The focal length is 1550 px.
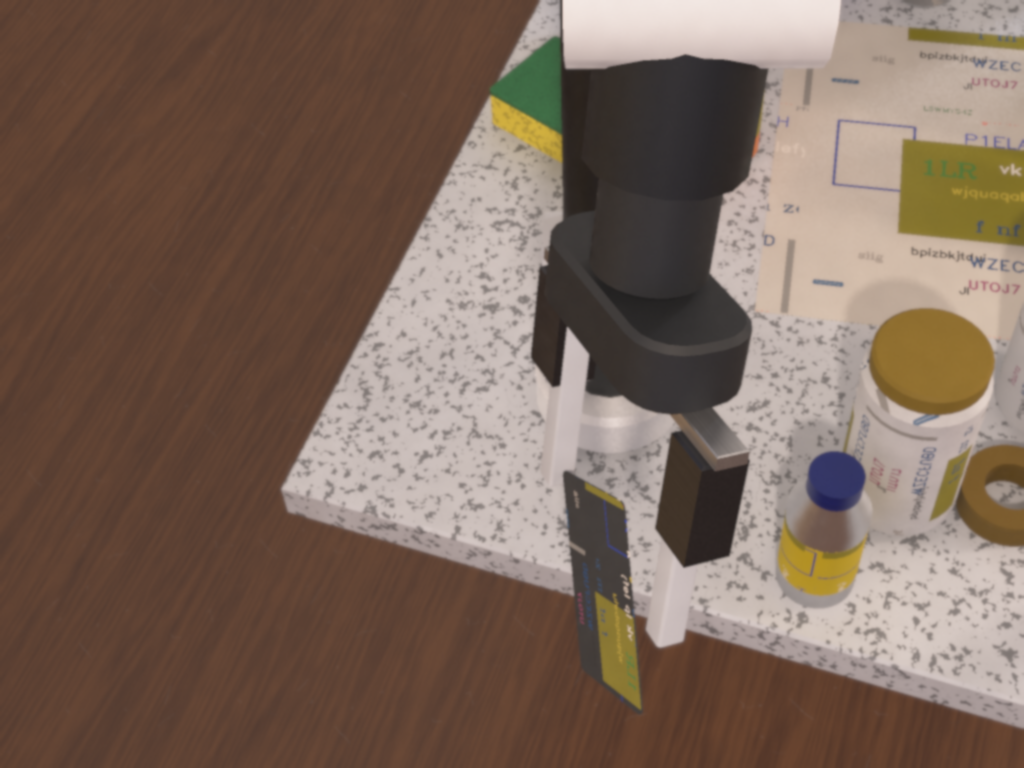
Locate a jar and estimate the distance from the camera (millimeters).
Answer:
(919,415), 820 millimeters

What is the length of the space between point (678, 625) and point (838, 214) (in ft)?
1.903

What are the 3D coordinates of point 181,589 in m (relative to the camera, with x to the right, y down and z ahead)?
(-0.343, 0.213, 1.613)

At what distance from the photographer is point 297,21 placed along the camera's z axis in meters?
2.150

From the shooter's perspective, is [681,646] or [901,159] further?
[681,646]

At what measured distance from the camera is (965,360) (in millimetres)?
820

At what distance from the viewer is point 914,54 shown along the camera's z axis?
3.813 feet

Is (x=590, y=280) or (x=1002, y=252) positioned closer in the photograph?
(x=590, y=280)

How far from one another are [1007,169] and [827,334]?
0.662ft

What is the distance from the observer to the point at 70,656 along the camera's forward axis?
157.2cm

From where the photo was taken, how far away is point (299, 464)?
3.158ft

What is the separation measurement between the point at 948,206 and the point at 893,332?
0.271 meters

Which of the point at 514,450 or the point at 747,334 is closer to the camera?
the point at 747,334

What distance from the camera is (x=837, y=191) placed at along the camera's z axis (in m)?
1.081

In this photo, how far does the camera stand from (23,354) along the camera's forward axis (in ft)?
5.946

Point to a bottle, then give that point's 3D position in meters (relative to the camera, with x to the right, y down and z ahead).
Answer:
(824,532), at (0.166, 0.079, 0.827)

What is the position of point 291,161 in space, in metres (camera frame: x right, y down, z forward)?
(-0.282, -0.284, 1.985)

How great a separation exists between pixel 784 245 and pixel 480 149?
231 millimetres

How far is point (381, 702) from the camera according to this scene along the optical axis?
5.007 feet
